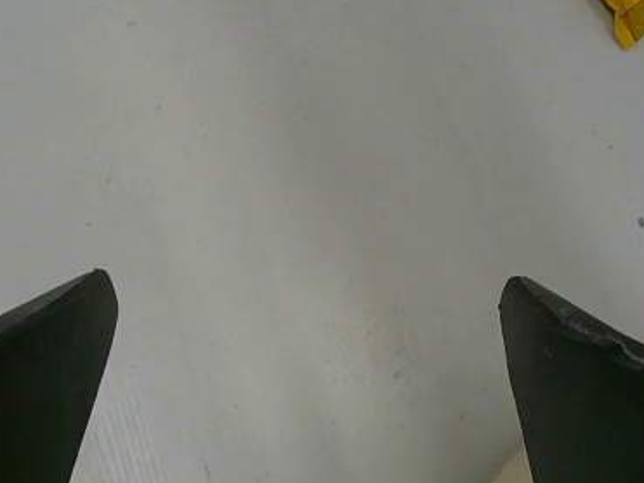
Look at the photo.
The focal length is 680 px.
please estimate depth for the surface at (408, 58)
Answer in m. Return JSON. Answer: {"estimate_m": 0.473}
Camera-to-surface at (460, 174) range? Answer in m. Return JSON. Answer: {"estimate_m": 0.458}
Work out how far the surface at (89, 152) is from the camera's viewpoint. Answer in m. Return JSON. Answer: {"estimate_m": 0.450}
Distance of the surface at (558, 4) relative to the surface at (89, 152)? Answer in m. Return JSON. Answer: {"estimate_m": 0.348}
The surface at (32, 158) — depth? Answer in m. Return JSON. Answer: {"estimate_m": 0.448}
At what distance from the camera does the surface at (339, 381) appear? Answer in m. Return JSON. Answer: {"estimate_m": 0.427}
